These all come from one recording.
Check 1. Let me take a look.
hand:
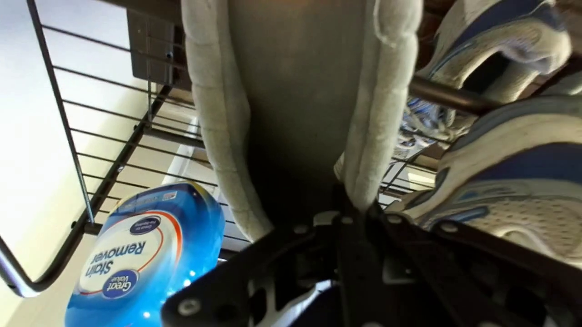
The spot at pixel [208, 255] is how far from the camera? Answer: 289 mm.
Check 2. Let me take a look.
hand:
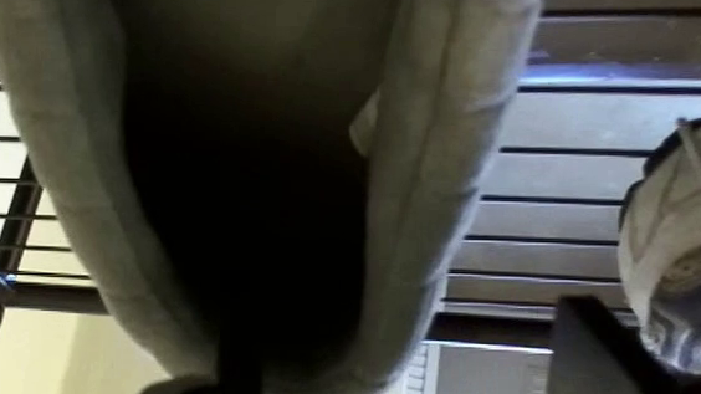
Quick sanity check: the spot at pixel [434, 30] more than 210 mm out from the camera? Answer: No.
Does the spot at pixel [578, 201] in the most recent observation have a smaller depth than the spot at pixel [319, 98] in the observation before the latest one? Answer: No.
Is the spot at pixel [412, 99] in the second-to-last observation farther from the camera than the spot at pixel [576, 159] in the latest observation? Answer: No.
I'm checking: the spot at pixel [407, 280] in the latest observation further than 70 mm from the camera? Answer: Yes.
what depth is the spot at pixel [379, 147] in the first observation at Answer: 126 mm.
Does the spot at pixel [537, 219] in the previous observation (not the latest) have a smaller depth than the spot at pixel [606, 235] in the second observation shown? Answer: Yes.
